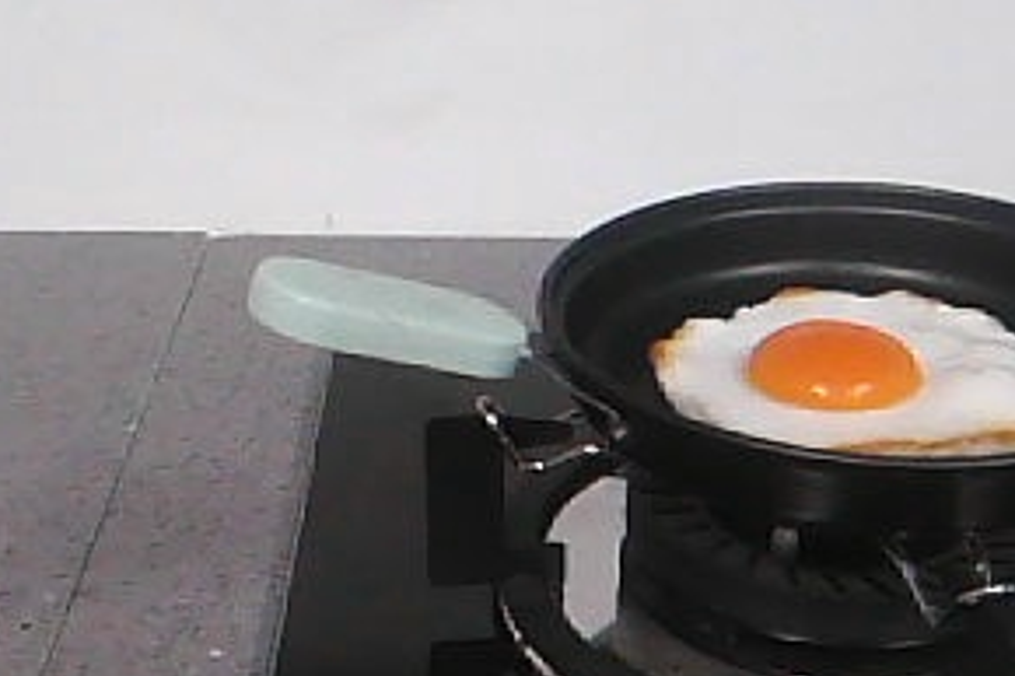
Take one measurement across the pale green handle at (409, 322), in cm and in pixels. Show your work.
True size ≈ 6.4 cm
Edges: (249, 290), (527, 346)
Size in the image = √((527 − 249)² + (346 − 290)²) = 284 px
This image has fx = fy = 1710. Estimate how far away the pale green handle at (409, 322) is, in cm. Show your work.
Depth = focal length × true size / size in the image = 1710 × 6.4 / 284 = 38.5 cm
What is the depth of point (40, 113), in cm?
68.6
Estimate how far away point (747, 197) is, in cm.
50.1
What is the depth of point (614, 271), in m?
0.476
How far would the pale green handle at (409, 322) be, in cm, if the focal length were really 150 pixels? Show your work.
Depth = focal length × true size / size in the image = 150 × 6.4 / 284 = 3.4 cm
